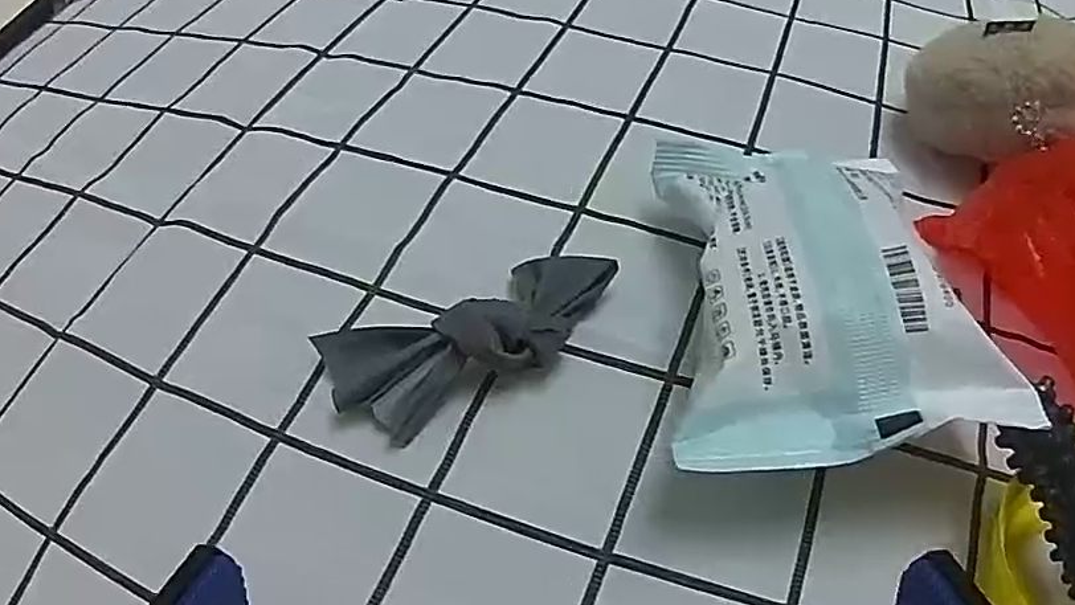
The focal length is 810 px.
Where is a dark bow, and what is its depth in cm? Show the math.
Position in the image: (399, 376)
Opposite edges: (334, 399), (590, 309)
Apparent size = √((590 - 334)² + (399 - 309)²) = 271 px
Real size ≈ 6.4 cm
Distance from the camera = focal length · real size / apparent size = 810 · 6.4 / 271 = 19.1 cm
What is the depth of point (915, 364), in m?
0.147
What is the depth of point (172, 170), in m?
0.235
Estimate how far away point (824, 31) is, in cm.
29.7
